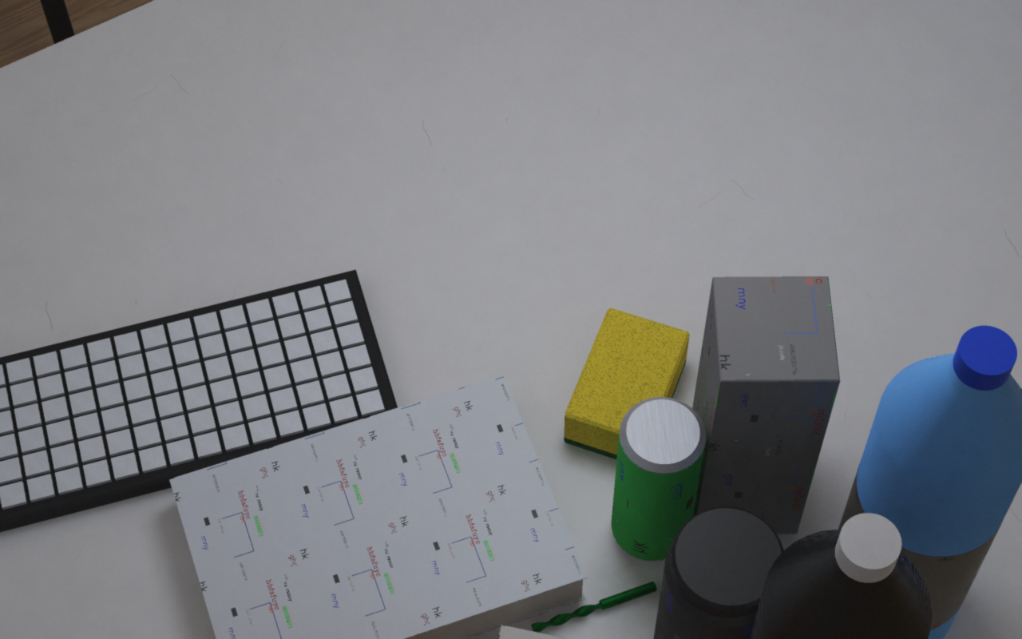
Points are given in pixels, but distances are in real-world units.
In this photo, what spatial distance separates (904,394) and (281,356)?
47.4 centimetres

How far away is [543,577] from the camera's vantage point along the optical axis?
47.29 inches

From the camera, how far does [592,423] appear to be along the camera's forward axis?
125.6 centimetres

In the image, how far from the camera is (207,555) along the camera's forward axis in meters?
1.210

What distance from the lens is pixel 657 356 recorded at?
4.207ft

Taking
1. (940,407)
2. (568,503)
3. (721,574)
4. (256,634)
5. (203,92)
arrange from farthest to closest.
(203,92) > (568,503) > (256,634) > (721,574) > (940,407)

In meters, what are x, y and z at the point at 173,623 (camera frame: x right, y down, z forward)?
(-0.220, 0.198, 1.223)

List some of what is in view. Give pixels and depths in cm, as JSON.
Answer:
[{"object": "box", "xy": [765, 394], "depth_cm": 109.4}, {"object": "keyboard", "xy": [183, 395], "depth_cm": 129.8}]

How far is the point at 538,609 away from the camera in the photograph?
1.220 m

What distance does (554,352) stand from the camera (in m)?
1.331

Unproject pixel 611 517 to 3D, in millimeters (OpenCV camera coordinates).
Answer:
(67, 133, 1262)

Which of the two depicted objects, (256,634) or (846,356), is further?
(846,356)

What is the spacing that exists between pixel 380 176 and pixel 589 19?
8.80 inches

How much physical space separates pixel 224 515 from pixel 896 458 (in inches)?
17.71

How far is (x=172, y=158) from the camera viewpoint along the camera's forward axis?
4.673 ft

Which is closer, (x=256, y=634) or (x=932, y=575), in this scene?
(x=932, y=575)

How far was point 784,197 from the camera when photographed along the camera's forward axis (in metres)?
1.401

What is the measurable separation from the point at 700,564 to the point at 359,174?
47.3cm
